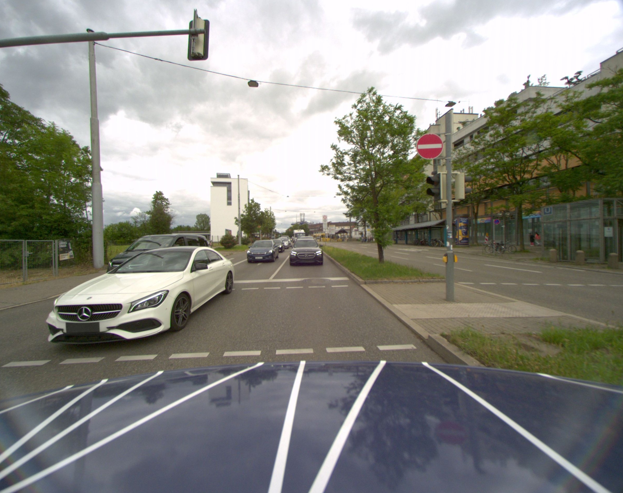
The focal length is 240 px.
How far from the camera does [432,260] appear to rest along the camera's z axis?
1748 cm

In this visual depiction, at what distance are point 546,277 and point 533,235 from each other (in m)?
25.0

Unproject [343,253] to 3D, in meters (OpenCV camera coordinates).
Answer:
(2.30, 0.47, 17.71)

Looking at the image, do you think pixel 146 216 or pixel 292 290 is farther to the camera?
pixel 146 216

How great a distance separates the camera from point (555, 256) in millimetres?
14680

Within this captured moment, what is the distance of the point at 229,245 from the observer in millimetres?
29619

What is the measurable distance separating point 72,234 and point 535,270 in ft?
76.2

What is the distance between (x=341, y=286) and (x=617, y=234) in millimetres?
17157

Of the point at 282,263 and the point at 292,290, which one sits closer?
the point at 292,290

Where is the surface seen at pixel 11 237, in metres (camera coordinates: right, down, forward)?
(-12.96, -0.38, 9.74)

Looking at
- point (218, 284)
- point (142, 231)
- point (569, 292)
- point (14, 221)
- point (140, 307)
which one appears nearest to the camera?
point (140, 307)

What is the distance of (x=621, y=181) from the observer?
13.7 m

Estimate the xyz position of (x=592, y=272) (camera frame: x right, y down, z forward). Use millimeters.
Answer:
(13480, 1256, 11972)

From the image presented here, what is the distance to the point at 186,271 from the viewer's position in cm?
538

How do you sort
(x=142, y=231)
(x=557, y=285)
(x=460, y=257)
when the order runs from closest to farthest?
(x=557, y=285) → (x=460, y=257) → (x=142, y=231)

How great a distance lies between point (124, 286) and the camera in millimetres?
3995

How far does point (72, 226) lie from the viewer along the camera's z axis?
1098cm

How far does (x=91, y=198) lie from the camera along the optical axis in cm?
1083

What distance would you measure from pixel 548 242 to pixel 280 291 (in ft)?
60.2

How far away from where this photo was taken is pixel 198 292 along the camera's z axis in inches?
188

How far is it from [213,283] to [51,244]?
35.6ft

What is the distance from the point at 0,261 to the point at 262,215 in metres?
33.3

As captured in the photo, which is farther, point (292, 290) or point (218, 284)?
point (292, 290)
